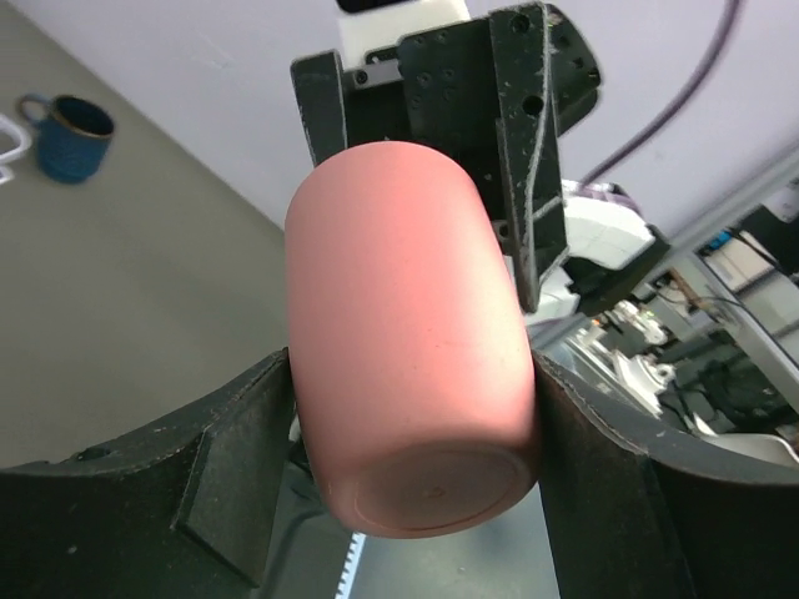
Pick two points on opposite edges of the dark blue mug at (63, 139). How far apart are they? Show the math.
Physical span ≈ 9.4 cm
Opposite edges: (62, 182), (66, 95)
Span in pixels = √((66 − 62)² + (182 − 95)²) = 87 px
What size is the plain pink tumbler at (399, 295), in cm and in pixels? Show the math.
Physical span ≈ 11.9 cm
Opposite edges: (374, 144), (439, 533)
Span in pixels = √((439 − 374)² + (533 − 144)²) = 394 px
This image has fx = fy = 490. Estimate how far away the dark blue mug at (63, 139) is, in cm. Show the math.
Distance = focal length × physical span ÷ span in pixels = 490 × 9.4 ÷ 87 = 52.9 cm
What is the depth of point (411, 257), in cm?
12.6
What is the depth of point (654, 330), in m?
1.33
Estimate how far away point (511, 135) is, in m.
0.18
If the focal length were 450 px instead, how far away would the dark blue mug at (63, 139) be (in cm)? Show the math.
Distance = focal length × physical span ÷ span in pixels = 450 × 9.4 ÷ 87 = 48.6 cm
